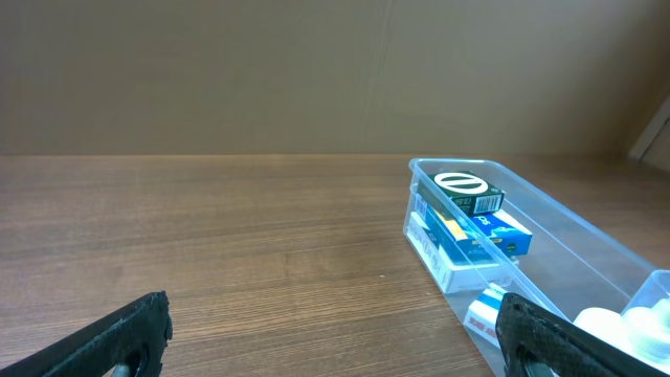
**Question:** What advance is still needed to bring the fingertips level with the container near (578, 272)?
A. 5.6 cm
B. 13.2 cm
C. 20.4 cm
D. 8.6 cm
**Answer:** C.

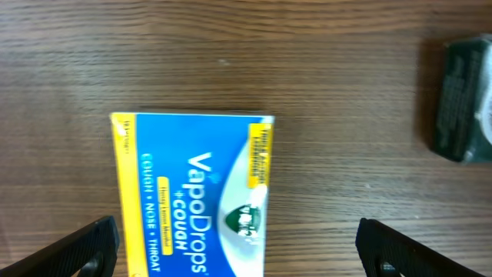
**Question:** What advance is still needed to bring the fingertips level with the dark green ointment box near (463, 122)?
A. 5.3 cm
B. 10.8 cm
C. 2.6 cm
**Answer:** A.

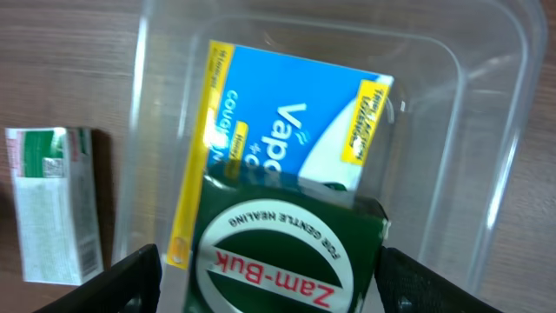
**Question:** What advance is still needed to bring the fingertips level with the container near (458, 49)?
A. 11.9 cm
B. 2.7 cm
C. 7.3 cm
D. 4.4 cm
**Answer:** A.

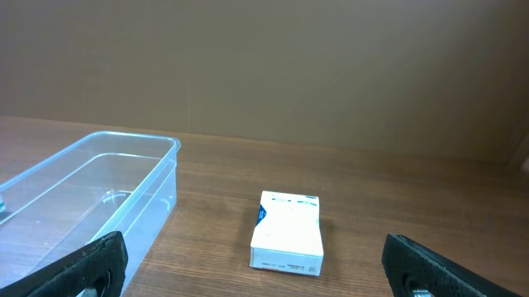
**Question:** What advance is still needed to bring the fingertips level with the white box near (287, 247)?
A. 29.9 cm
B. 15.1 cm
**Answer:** B.

